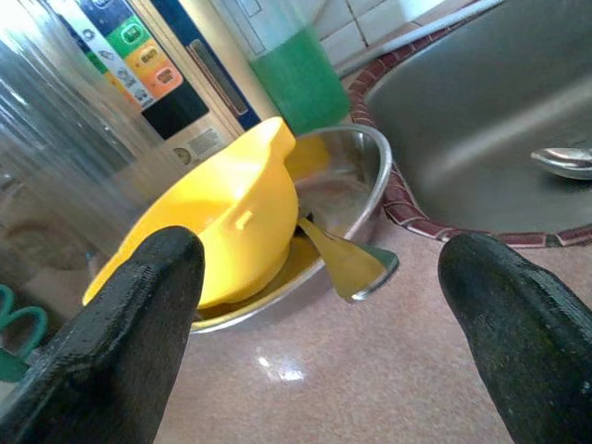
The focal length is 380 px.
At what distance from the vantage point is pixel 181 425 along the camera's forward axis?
165 mm

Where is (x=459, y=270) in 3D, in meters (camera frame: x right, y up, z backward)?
(0.039, -0.012, -0.089)

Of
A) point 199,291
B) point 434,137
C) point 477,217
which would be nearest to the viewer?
point 199,291

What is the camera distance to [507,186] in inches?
14.71

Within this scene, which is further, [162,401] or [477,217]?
[477,217]

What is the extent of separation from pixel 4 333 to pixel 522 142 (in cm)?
48.6

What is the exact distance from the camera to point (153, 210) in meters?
0.224

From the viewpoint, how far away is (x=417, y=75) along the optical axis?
38.2cm

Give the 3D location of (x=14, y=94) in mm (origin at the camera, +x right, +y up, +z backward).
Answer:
(-170, 77, -227)

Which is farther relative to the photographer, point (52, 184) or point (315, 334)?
point (52, 184)

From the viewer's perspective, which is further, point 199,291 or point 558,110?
point 558,110

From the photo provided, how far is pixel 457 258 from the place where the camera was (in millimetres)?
90

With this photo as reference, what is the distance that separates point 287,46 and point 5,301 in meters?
0.263

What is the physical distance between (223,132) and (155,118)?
0.060 meters

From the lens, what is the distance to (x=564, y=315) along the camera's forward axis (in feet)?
0.202

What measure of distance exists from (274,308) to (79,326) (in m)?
0.111

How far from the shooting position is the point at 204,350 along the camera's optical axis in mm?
192

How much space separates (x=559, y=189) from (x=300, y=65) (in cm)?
26.0

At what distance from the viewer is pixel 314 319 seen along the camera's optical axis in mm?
165

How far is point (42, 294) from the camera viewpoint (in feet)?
0.845

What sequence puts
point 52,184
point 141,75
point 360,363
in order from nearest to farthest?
point 360,363, point 52,184, point 141,75

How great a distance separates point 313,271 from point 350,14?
387 mm

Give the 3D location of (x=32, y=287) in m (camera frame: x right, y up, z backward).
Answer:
(-0.178, -0.044, -0.253)
